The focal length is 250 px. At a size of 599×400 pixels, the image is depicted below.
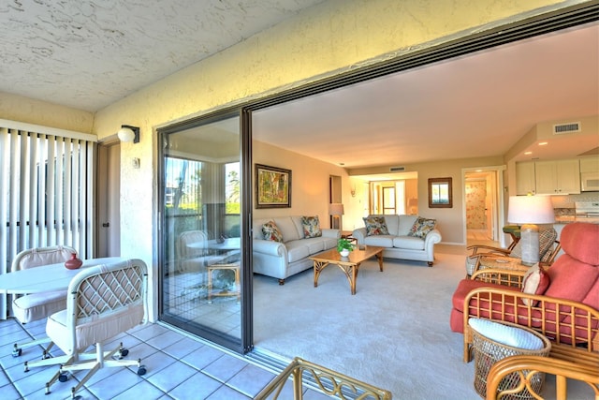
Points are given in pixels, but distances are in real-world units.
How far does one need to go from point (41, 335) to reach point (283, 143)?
420 centimetres

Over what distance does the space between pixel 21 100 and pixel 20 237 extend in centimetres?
157

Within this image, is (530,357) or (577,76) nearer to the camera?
(530,357)

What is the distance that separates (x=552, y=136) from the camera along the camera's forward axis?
3850 mm

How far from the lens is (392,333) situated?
2375mm

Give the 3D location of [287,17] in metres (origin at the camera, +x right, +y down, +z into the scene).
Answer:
(-0.08, -1.26, 1.75)

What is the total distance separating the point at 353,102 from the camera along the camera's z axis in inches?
122

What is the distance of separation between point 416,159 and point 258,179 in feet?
15.7

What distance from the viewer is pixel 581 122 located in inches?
145

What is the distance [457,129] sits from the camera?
429cm

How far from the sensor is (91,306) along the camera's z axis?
5.34 ft

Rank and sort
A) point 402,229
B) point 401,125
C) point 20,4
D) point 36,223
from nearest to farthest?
point 20,4 → point 36,223 → point 401,125 → point 402,229

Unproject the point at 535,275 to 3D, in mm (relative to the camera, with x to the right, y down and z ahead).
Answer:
(1656, 531, 1778)

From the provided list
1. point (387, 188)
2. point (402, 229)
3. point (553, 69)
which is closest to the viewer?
point (553, 69)

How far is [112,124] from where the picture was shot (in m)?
3.14

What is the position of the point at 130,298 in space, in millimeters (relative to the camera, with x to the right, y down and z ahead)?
(-1220, 710, 1833)

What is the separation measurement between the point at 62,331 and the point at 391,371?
222 centimetres

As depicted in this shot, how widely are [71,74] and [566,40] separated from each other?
430 centimetres

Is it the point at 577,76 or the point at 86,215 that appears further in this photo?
the point at 86,215

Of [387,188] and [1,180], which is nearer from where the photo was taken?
[1,180]

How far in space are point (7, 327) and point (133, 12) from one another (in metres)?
3.27

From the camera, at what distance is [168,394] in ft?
5.37

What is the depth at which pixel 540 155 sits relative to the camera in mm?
5102
